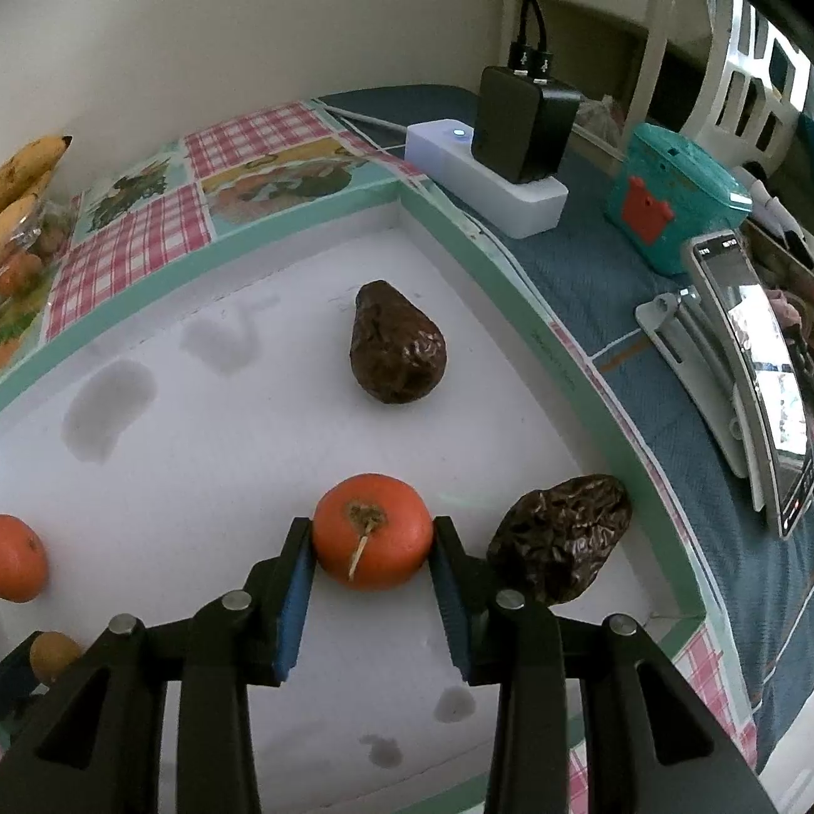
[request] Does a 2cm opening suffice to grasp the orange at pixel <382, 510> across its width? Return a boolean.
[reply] false
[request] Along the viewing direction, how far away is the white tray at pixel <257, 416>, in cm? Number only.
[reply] 14.7
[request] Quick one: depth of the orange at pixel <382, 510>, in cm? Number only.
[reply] 10.3
